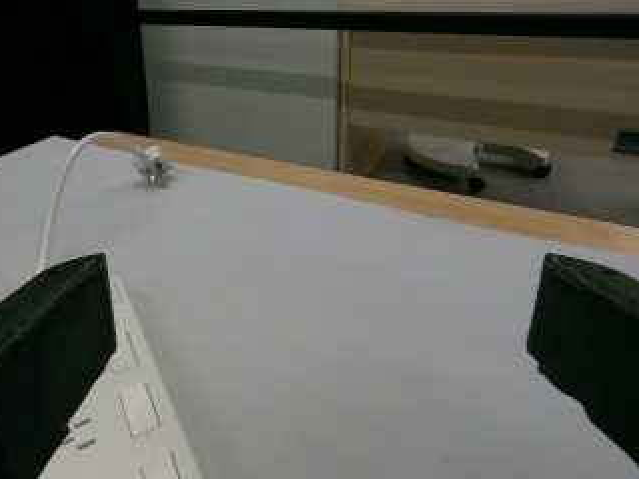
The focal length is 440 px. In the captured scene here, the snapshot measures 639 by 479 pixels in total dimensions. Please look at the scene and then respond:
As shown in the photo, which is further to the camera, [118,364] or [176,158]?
[176,158]

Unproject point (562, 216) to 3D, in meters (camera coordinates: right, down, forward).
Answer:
(0.236, -0.022, 0.445)

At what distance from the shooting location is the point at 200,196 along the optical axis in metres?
0.449

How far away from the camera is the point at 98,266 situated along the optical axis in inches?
3.20

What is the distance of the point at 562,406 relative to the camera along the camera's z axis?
0.246m

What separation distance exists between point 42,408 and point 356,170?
1.635 meters

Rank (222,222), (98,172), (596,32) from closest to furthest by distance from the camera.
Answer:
1. (222,222)
2. (98,172)
3. (596,32)

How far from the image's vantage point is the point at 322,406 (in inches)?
9.51

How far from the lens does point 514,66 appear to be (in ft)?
4.035

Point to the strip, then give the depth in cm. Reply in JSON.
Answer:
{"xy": [128, 428], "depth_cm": 19.9}

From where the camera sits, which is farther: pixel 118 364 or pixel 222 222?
pixel 222 222

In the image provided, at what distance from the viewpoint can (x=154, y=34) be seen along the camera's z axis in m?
1.500

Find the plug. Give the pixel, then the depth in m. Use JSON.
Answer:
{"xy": [154, 166], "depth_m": 0.459}

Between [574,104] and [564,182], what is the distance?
606mm

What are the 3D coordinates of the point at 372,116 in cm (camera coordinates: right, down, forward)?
(16.9, -40.1, 143.8)

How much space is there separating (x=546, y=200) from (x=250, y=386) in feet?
5.401

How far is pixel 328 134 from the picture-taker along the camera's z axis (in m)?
1.514

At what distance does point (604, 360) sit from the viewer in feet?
0.252

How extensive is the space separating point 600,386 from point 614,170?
2123 mm
